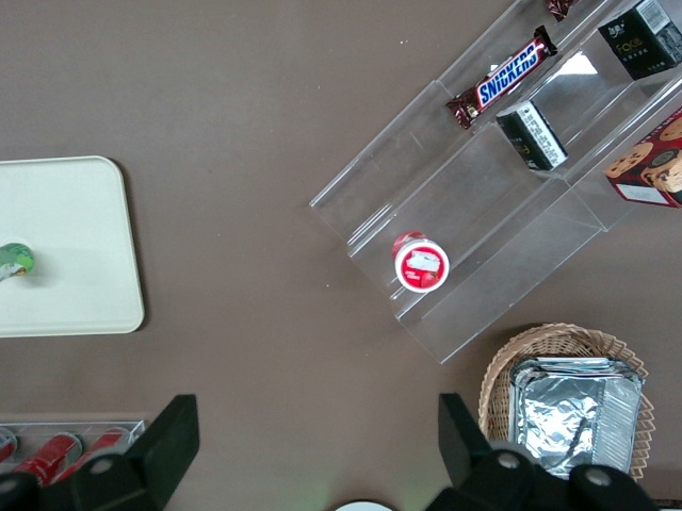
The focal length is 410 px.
* **the tray at 76,233 depth value (inches):** 24
* **pixel 43,70 camera distance (inches):** 22
* **pixel 488,471/pixel 261,331 farther from lens:** pixel 261,331
* **pixel 594,195 camera depth (inches):** 17
* **camera-to-pixel 589,334 distance (inches):** 23
* **pixel 57,68/pixel 389,455 closer to camera:** pixel 57,68
* **distance between pixel 589,334 and the tray at 76,233 (inches):** 30
